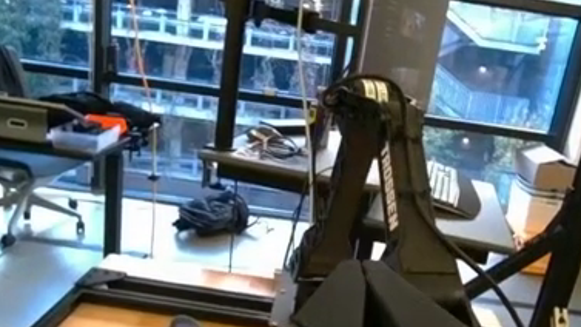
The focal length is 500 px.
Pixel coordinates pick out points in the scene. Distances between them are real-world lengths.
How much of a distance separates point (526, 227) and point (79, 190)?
3016mm

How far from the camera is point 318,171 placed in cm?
117.8

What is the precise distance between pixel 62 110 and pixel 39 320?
4.786 feet

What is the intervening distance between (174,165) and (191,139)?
0.749 feet

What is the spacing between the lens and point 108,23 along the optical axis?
3.458 m

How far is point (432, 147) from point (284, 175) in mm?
2503

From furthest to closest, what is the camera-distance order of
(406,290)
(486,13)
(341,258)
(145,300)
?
1. (486,13)
2. (145,300)
3. (341,258)
4. (406,290)

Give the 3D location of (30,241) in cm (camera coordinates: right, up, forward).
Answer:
(-147.5, -44.6, 287.0)

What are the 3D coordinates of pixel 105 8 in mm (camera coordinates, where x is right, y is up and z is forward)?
(-1217, 1018, 3423)

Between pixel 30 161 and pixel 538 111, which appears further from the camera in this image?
pixel 538 111

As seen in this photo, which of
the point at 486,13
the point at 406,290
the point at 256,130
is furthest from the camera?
the point at 486,13

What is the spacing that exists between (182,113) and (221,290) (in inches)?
111.56

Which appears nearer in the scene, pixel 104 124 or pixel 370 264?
pixel 370 264

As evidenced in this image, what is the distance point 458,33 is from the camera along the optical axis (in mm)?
3338

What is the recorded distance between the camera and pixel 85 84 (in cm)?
352.4

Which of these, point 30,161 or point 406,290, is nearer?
point 406,290

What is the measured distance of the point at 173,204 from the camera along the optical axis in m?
3.571

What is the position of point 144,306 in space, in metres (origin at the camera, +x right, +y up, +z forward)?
(-0.230, -0.225, 0.783)

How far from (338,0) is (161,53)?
1.246 m

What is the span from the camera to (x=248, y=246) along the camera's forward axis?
305.5cm

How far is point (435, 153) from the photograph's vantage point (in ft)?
11.486

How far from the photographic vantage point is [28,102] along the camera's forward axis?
6.407ft

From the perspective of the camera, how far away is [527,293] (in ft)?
8.801
